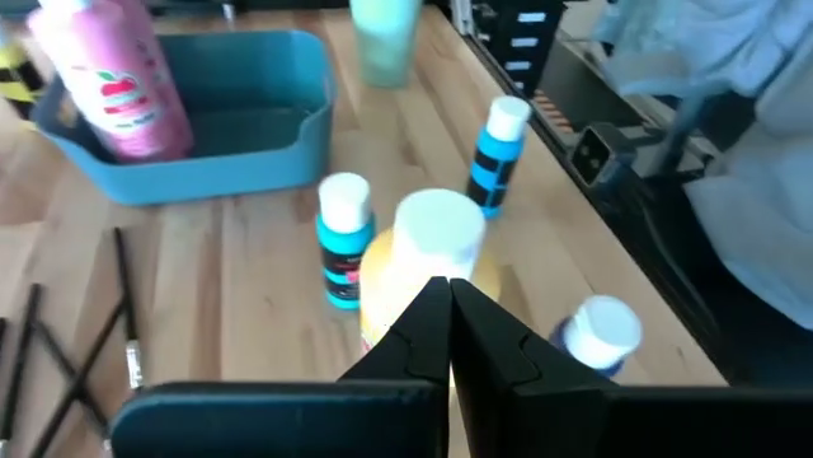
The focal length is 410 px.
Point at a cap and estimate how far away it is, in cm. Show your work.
Position in the image: (346, 208)
Endpoints: (343, 173), (346, 232)
Apparent size = √((346 − 343)² + (232 − 173)²) = 59 px
Real size ≈ 3.3 cm
Distance from the camera = focal length × real size / apparent size = 410 × 3.3 / 59 = 22.9 cm
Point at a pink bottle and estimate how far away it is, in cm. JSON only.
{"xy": [80, 27], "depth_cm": 23.5}
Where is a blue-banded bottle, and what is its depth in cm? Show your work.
Position in the image: (501, 140)
Endpoints: (477, 149), (516, 163)
Apparent size = √((516 − 477)² + (163 − 149)²) = 41 px
Real size ≈ 3.1 cm
Distance from the camera = focal length × real size / apparent size = 410 × 3.1 / 41 = 31.0 cm
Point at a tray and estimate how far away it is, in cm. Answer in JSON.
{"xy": [255, 82], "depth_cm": 39.9}
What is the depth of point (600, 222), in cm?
36.1
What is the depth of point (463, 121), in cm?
44.6
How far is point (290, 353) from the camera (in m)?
0.262
